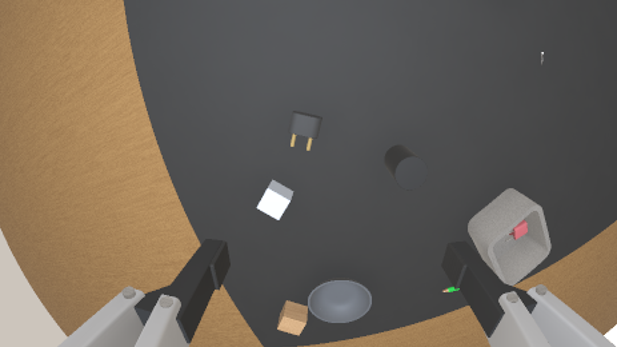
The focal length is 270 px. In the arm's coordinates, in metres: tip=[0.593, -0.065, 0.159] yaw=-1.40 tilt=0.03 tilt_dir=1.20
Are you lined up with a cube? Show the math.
Cube: at (275, 199)
Where the gripper would land: (332, 144)
Gap right in the picture: about -0.065 m
Gap up in the picture: about -0.061 m
Picture right, in the arm's axes = (cos(yaw), sin(yaw)) = (cos(-1.40), sin(-1.40)) = (0.170, -0.985)
Picture up, in the arm's axes = (-sin(yaw), cos(yaw)) = (0.985, 0.170)
Move = gap right * picture right + gap up * picture up = -0.065 * (0.170, -0.985) + (-0.061) * (0.985, 0.170) = (-0.071, 0.054) m
Goal = tip + move = (0.593, -0.065) + (-0.071, 0.054) = (0.522, -0.011) m
Length of the move = sqrt((-0.071)^2 + 0.054^2) = 0.089 m
Lined up (within 0.02 m)? 0.089 >= 0.02, so no
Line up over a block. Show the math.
Block: at (292, 318)
Where the gripper would land: (332, 144)
Gap right in the picture: about -0.048 m
Gap up in the picture: about -0.258 m
Picture right, in the arm's axes = (cos(yaw), sin(yaw)) = (cos(-1.40), sin(-1.40)) = (0.170, -0.985)
Picture up, in the arm's axes = (-sin(yaw), cos(yaw)) = (0.985, 0.170)
Move = gap right * picture right + gap up * picture up = -0.048 * (0.170, -0.985) + (-0.258) * (0.985, 0.170) = (-0.262, 0.003) m
Goal = tip + move = (0.593, -0.065) + (-0.262, 0.003) = (0.331, -0.062) m
Length of the move = sqrt((-0.262)^2 + 0.003^2) = 0.262 m
Lined up before moving (within 0.02 m)? 0.262 >= 0.02, so no
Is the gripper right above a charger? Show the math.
Charger: at (304, 127)
Where the gripper would land: (332, 144)
Gap right in the picture: about -0.032 m
Gap up in the picture: about 0.024 m
Picture right, in the arm's axes = (cos(yaw), sin(yaw)) = (cos(-1.40), sin(-1.40)) = (0.170, -0.985)
Picture up, in the arm's axes = (-sin(yaw), cos(yaw)) = (0.985, 0.170)
Move = gap right * picture right + gap up * picture up = -0.032 * (0.170, -0.985) + 0.024 * (0.985, 0.170) = (0.018, 0.036) m
Goal = tip + move = (0.593, -0.065) + (0.018, 0.036) = (0.611, -0.029) m
Length of the move = sqrt(0.018^2 + 0.036^2) = 0.040 m
Lined up (within 0.02 m)? 0.040 >= 0.02, so no
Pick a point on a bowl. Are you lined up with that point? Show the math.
Bowl: at (340, 300)
Where the gripper would land: (332, 144)
Gap right in the picture: about 0.024 m
Gap up in the picture: about -0.246 m
Picture right, in the arm's axes = (cos(yaw), sin(yaw)) = (cos(-1.40), sin(-1.40)) = (0.170, -0.985)
Picture up, in the arm's axes = (-sin(yaw), cos(yaw)) = (0.985, 0.170)
Move = gap right * picture right + gap up * picture up = 0.024 * (0.170, -0.985) + (-0.246) * (0.985, 0.170) = (-0.238, -0.065) m
Goal = tip + move = (0.593, -0.065) + (-0.238, -0.065) = (0.355, -0.130) m
Length of the move = sqrt((-0.238)^2 + (-0.065)^2) = 0.247 m
Lined up (within 0.02 m)? 0.247 >= 0.02, so no
